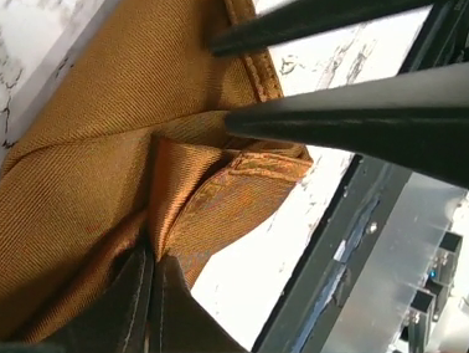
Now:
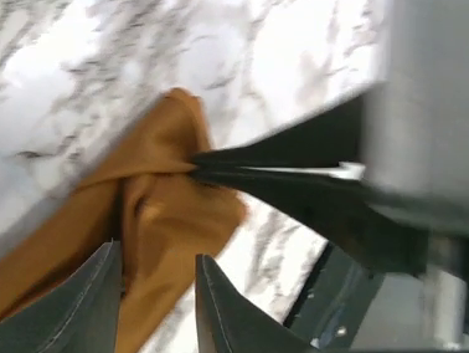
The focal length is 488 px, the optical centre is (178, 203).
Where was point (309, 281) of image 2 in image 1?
[346, 177]
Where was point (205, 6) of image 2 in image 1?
out of view
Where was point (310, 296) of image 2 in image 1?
[345, 195]
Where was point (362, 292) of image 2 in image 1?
[398, 178]
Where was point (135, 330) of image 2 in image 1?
hidden
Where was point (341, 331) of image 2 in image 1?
[373, 227]
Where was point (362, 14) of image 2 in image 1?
out of view
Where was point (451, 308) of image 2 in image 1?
moved
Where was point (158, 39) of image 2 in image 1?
out of view
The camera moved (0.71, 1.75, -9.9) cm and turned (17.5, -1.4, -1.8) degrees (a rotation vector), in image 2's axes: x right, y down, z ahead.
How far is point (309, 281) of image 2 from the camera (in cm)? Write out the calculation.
Match in image 1: (346, 177)
Lens distortion: small
With the camera's turn undone = (346, 177) rotated by (-17.5, 1.4, 1.8) degrees = (364, 335)
Shift in x = 364 - 309 = 55 px
Pixels from centre = 364 - 178 = 186 px
Depth = (focal length * move right - pixels from centre * move ahead) / shift = (488 * 0.71 - 186 * (-9.9)) / 55 = (346.48 - (-1841.4)) / 55 = 2187.88 / 55 = 39.8 cm
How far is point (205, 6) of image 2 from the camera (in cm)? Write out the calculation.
Match in image 1: out of view, so can't triangulate
Depth by eye ≈ 24.5 cm
